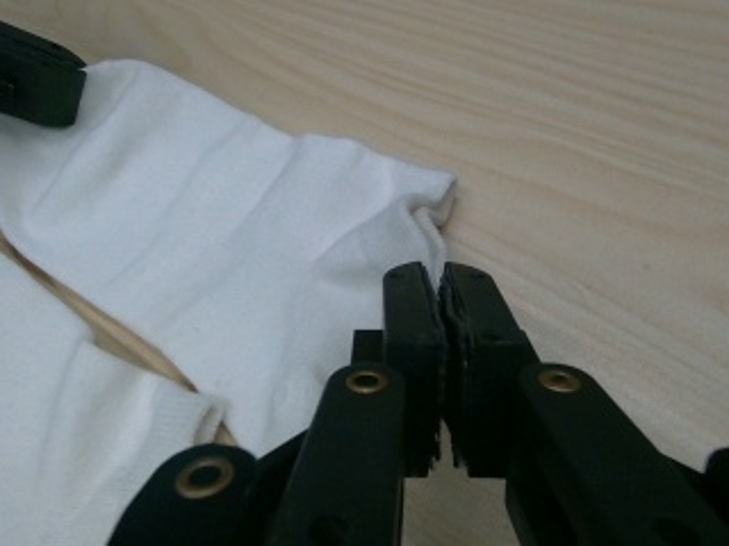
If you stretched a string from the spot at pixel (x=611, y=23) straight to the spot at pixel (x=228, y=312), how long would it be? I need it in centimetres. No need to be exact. About 17 cm.
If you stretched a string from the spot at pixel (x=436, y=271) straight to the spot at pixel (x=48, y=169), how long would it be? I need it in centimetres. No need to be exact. About 15 cm.
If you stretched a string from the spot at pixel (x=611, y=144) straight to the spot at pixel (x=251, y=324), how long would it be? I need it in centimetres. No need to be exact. About 12 cm.
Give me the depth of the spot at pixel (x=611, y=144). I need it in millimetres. About 145 mm.
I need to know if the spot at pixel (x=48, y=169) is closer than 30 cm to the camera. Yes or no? Yes.
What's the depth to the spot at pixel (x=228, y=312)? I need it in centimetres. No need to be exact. About 12 cm.
